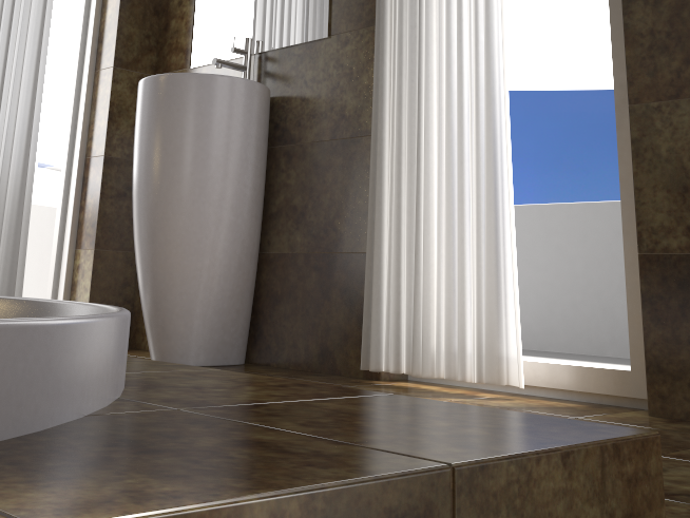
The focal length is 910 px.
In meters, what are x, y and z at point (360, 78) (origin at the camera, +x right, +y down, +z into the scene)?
(0.05, -0.57, 2.91)

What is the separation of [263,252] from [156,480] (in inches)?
101

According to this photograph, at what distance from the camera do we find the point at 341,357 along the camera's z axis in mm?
2919

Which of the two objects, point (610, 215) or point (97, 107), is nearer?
point (97, 107)

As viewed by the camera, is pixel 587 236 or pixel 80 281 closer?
pixel 80 281

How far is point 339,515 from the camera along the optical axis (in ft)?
2.12

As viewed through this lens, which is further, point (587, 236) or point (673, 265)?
point (587, 236)

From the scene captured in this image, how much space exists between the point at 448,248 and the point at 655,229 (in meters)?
0.57

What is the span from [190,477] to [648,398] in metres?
1.81

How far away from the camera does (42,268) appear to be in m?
3.71

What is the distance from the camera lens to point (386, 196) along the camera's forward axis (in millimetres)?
2778

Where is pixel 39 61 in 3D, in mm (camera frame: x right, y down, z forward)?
(-1131, -706, 3272)

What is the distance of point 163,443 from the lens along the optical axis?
0.76 meters

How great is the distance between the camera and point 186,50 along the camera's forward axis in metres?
3.57

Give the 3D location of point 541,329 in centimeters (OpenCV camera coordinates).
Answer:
(109, 36, 541)

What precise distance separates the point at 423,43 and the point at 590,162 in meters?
14.5

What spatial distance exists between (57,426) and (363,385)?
1.88 m

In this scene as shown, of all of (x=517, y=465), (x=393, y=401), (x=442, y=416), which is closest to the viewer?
(x=517, y=465)

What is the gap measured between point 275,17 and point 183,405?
2.42m

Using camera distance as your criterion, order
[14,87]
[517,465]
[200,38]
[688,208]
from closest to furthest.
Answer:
[517,465] → [688,208] → [14,87] → [200,38]

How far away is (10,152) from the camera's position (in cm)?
321

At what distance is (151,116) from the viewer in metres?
2.93

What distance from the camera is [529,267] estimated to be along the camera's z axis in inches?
216
